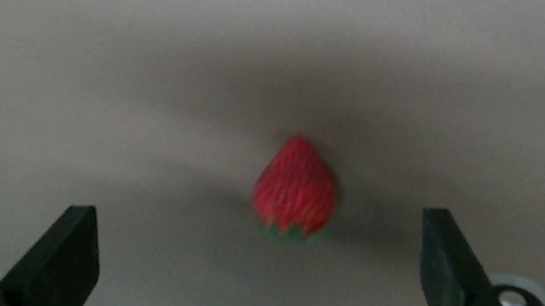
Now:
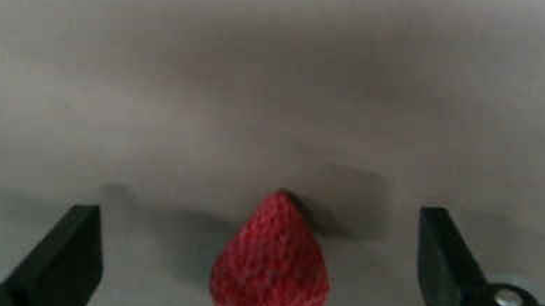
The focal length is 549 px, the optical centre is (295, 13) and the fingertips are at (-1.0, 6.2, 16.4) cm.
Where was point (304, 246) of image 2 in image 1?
[317, 167]
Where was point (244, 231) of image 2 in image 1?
[275, 161]
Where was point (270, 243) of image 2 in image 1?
[293, 167]
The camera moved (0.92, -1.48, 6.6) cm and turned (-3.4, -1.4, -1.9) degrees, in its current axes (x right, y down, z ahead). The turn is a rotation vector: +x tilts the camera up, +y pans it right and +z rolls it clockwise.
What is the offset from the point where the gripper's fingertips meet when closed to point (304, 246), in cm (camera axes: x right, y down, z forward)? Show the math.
In image 1: (317, 167)
Lens distortion: small
Corrected for the turn = (317, 167) rotated by (3.4, 1.4, 1.9) degrees = (326, 133)
Disparity in y = 133 - 246 = -113 px
Pixels from centre = 133 - 13 = 120 px
Depth = (focal length * move down - pixels from centre * move ahead) / disparity = (549 * (-1.48) - 120 * 6.6) / (-113) = (-812.52 - 792) / (-113) = -1604.52 / (-113) = 14.2 cm
Right of the camera = (x - centre x) * depth / focal length = (304 - 295) * 14.2 / 549 = 0.2 cm
Down from the camera = (y - centre y) * depth / focal length = (246 - 13) * 14.2 / 549 = 6.0 cm
From the fingertips = (right, down, depth) - fingertips = (0.2, 6.0, 14.2) - (-1.0, 6.2, 16.4) = (1.2, -0.2, -2.2) cm
Would the fingertips close on that exact spot? yes
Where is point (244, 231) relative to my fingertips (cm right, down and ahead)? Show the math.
In image 1: (275, 161)
Lens distortion: small
Corrected for the turn = (275, 161) rotated by (3.4, 1.4, 1.9) degrees = (284, 126)
Disparity in y = 126 - 231 = -105 px
Pixels from centre = 126 - 13 = 113 px
Depth = (focal length * move down - pixels from centre * move ahead) / disparity = (549 * (-1.48) - 113 * 6.6) / (-105) = (-812.52 - 745.8) / (-105) = -1558.32 / (-105) = 14.8 cm
Right of the camera = (x - centre x) * depth / focal length = (244 - 295) * 14.8 / 549 = -1.4 cm
Down from the camera = (y - centre y) * depth / focal length = (231 - 13) * 14.8 / 549 = 5.9 cm
From the fingertips = (right, down, depth) - fingertips = (-1.4, 5.9, 14.8) - (-1.0, 6.2, 16.4) = (-0.4, -0.3, -1.6) cm
Would the fingertips close on that exact spot? yes
